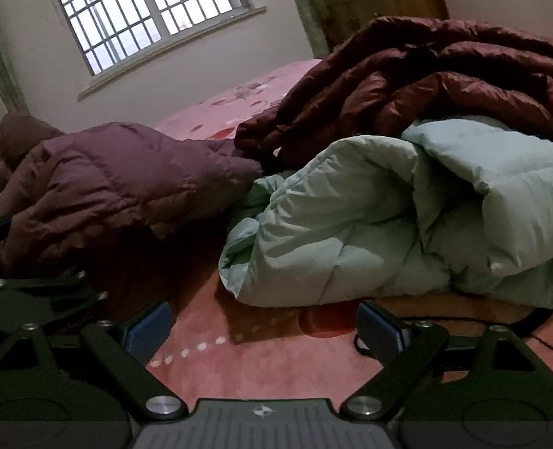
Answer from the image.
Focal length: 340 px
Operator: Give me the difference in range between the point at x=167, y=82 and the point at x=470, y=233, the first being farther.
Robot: 2143 mm
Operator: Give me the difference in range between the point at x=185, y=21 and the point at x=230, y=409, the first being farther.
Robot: 2174 mm
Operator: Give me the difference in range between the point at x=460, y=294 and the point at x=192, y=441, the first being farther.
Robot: 150 mm
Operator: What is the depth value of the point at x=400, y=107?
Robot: 215 mm
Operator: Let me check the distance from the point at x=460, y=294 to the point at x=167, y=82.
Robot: 2549 mm
